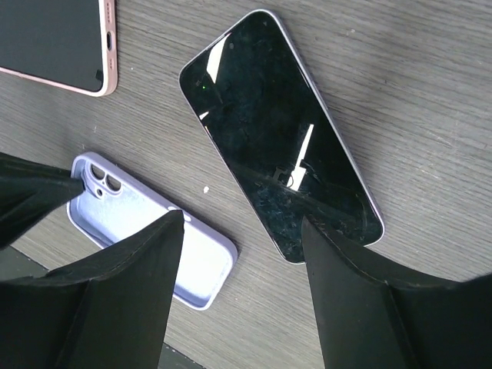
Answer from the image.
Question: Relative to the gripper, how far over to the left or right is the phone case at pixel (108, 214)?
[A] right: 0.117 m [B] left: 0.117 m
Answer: [B]

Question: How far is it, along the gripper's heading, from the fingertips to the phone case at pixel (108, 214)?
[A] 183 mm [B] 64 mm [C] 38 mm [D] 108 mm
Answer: [B]

